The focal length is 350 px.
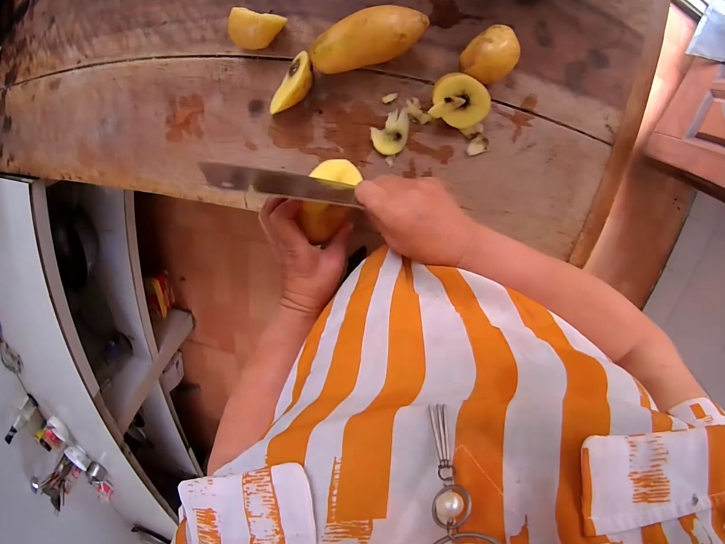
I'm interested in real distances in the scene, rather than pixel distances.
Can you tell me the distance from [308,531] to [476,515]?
0.069m

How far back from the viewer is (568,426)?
11.8 cm

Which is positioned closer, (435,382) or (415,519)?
(415,519)

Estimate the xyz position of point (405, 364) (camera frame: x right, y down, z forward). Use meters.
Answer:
(0.024, 0.053, 0.197)

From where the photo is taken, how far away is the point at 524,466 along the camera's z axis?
4.70 inches

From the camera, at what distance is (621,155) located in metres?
0.345

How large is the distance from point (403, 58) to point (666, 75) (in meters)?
1.233

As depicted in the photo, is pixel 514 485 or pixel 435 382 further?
pixel 435 382

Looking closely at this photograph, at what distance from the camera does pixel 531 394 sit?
5.44 inches

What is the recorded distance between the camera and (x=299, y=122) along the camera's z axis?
38.2 cm

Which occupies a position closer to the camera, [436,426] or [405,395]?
[436,426]

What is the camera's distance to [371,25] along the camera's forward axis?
278 mm

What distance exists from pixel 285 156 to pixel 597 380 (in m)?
0.387

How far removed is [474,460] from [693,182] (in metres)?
1.079

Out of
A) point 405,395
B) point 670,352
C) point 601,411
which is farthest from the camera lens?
point 670,352

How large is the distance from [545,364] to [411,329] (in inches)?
3.62

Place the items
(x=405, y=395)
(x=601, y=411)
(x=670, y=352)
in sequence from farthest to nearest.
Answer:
(x=670, y=352) > (x=405, y=395) > (x=601, y=411)

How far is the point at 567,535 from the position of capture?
0.277 feet

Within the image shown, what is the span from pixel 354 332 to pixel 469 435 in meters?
0.123

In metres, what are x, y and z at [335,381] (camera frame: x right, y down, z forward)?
(-0.017, 0.065, 0.203)

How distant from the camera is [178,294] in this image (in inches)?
55.43

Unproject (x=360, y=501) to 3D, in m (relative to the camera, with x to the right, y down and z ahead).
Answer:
(-0.005, 0.096, 0.126)

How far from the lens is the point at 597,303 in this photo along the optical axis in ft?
0.811
